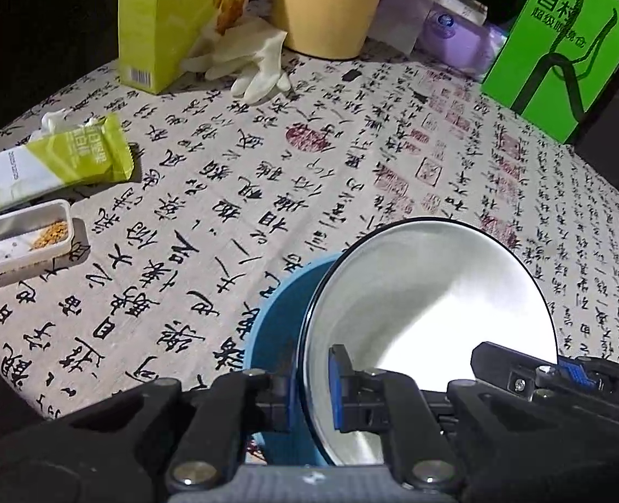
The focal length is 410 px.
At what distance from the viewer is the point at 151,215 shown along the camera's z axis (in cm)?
29.6

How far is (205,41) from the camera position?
407 mm

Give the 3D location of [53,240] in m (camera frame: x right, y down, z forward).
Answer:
(-0.185, -0.008, 0.253)

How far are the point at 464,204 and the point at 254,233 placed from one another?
0.735 ft

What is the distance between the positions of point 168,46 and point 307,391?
36.7 centimetres

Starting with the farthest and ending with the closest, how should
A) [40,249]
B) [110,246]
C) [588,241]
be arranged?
[588,241] > [110,246] > [40,249]

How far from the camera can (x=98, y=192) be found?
0.29 m

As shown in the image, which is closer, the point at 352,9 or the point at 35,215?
the point at 35,215

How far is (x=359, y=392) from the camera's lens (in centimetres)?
10.4

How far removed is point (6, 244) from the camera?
0.24 metres

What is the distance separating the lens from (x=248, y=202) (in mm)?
328

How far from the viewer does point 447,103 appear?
21.04 inches

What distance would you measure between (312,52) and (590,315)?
472mm

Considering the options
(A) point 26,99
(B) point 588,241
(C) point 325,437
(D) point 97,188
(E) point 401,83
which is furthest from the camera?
(E) point 401,83

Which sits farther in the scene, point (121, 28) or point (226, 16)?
point (226, 16)

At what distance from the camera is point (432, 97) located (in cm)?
53.0

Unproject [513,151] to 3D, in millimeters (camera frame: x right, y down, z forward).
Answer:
(284, -140, 508)

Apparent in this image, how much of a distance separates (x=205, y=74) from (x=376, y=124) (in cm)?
19.8

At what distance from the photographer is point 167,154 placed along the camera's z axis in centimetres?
33.7

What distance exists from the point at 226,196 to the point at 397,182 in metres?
0.17

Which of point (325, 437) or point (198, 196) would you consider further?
point (198, 196)

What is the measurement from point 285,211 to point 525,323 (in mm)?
211

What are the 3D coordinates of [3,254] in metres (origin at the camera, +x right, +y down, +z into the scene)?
(-0.224, 0.002, 0.237)
